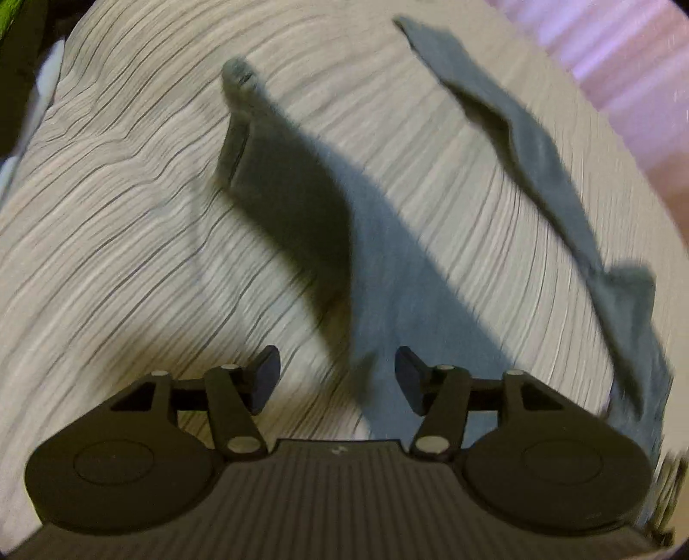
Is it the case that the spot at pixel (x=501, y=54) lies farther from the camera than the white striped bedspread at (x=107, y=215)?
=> Yes.
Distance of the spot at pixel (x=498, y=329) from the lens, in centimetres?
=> 23.2
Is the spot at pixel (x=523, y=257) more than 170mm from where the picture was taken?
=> Yes.
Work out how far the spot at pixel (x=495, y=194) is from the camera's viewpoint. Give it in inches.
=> 10.9
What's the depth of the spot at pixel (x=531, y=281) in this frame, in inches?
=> 10.3
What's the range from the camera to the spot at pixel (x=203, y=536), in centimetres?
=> 3.5
